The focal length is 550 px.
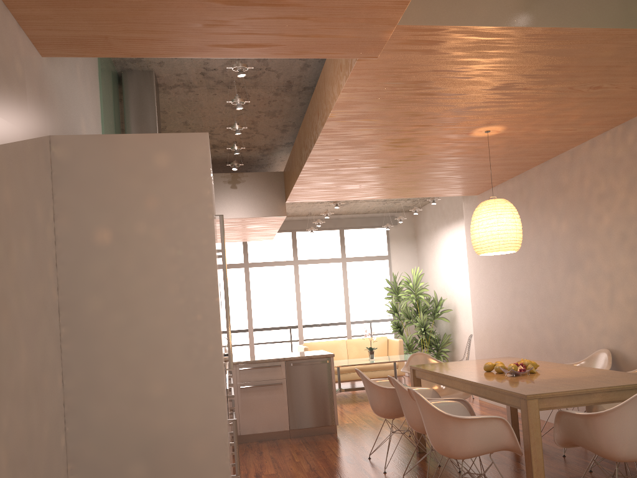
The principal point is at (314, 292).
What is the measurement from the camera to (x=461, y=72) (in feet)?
11.1

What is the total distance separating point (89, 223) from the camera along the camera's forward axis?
2.54 meters

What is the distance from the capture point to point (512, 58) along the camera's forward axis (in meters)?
3.25

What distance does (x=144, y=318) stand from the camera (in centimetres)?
256

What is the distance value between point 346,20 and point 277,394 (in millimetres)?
4440

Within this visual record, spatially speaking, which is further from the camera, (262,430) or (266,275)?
(266,275)

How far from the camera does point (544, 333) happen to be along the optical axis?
19.7 ft

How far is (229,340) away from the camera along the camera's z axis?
309 cm

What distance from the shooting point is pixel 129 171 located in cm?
258

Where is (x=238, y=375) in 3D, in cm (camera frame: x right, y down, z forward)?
(-84, 92, 606)

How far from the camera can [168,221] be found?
102 inches

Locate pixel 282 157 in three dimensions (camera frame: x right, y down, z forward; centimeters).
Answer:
(-41, -173, 708)

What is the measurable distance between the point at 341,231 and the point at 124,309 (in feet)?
30.3

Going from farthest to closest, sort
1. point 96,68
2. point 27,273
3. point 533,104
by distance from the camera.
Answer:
point 533,104 → point 96,68 → point 27,273

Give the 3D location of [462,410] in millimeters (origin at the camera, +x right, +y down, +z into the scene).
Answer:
(1023, 816, 3797)

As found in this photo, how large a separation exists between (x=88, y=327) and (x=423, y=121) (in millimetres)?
2953

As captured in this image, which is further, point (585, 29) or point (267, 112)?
point (267, 112)

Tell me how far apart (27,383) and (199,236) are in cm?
98

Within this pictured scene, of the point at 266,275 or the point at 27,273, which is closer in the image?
the point at 27,273

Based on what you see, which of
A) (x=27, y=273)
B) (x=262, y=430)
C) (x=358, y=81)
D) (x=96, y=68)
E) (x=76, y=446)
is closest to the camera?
(x=27, y=273)

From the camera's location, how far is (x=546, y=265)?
19.3 ft

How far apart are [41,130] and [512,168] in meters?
4.96

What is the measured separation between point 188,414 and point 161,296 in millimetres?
568
